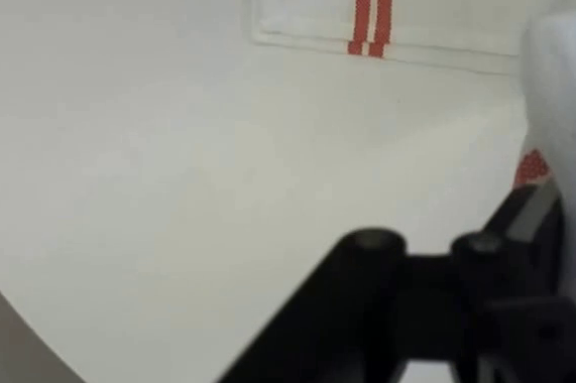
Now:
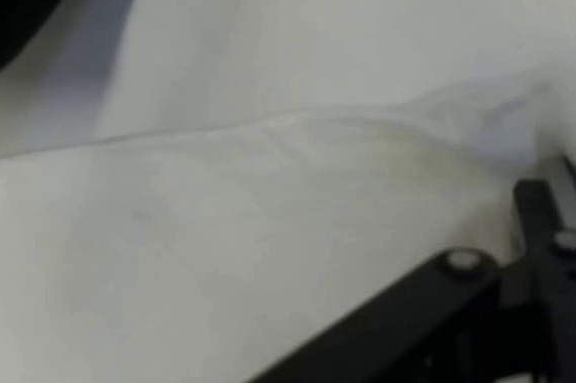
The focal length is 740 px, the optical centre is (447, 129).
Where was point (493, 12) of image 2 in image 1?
out of view
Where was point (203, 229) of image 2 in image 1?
out of view
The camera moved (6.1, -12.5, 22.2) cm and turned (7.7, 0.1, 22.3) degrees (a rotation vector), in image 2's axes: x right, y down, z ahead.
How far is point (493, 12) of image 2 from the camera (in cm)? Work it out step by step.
In image 1: out of view, so can't triangulate
Depth by eye ≈ 18.7 cm
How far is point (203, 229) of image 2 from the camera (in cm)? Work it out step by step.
In image 1: out of view, so can't triangulate
Depth by eye ≈ 20.7 cm
